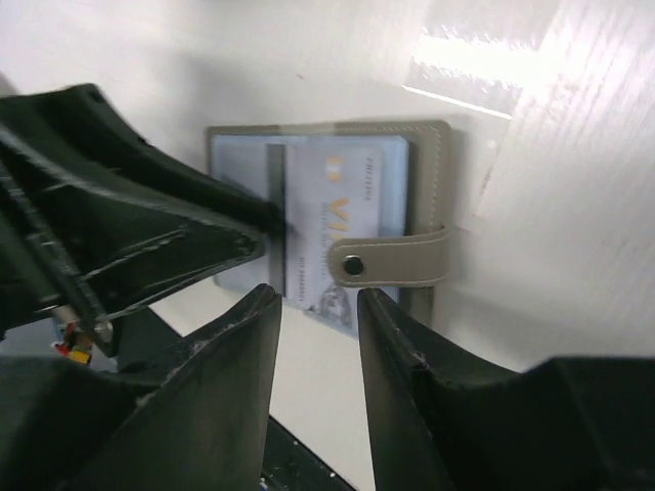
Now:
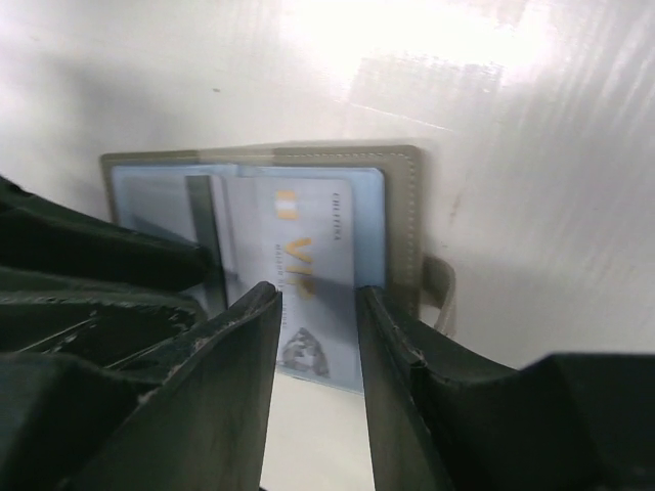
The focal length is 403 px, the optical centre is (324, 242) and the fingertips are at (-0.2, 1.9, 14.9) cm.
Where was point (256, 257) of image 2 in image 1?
[308, 213]
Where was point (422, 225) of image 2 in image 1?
[448, 193]
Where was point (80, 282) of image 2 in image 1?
[176, 200]
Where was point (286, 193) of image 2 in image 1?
[334, 159]
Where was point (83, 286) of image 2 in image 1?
[178, 203]
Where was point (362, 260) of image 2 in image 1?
[386, 218]
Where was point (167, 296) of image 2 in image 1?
[237, 223]
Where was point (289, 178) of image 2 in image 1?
[338, 146]
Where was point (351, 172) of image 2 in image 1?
[383, 141]
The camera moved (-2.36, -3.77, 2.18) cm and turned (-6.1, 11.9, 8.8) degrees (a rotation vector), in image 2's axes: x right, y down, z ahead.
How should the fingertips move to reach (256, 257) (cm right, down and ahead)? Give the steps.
Match in image 1: (308, 213)
Lens distortion: small
With the camera's turn undone = (308, 213) rotated by (6.1, -11.9, -8.8) degrees = (214, 177)
Shift in y = 177 - 257 = -80 px
Pixels from centre = 177 - 242 = -65 px
Depth = (focal length · move down - pixels from centre · move ahead) / shift = (403 · (-3.77) - (-65) · 2.18) / (-80) = (-1519.31 - (-141.7)) / (-80) = -1377.61 / (-80) = 17.2 cm
Right of the camera = (x - centre x) · depth / focal length = (256 - 324) · 17.2 / 403 = -2.9 cm
Down from the camera = (y - centre y) · depth / focal length = (257 - 242) · 17.2 / 403 = 0.6 cm
From the fingertips = (right, down, depth) - fingertips = (-2.9, 0.6, 17.2) - (-0.2, 1.9, 14.9) = (-2.7, -1.3, 2.3) cm
Would closing now pinch that exact spot? no
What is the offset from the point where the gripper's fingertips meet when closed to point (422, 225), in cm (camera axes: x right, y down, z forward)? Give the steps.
Match in image 1: (448, 193)
Lens distortion: small
With the camera's turn undone = (448, 193) rotated by (6.1, -11.9, -8.8) degrees = (351, 140)
Shift in y = 140 - 225 = -85 px
Pixels from centre = 140 - 242 = -102 px
Depth = (focal length · move down - pixels from centre · move ahead) / shift = (403 · (-3.77) - (-102) · 2.18) / (-85) = (-1519.31 - (-222.36)) / (-85) = -1296.95 / (-85) = 15.3 cm
Right of the camera = (x - centre x) · depth / focal length = (422 - 324) · 15.3 / 403 = 3.7 cm
Down from the camera = (y - centre y) · depth / focal length = (225 - 242) · 15.3 / 403 = -0.6 cm
From the fingertips = (right, down, depth) - fingertips = (3.7, -0.6, 15.3) - (-0.2, 1.9, 14.9) = (3.9, -2.5, 0.4) cm
Would closing now pinch that exact spot? no
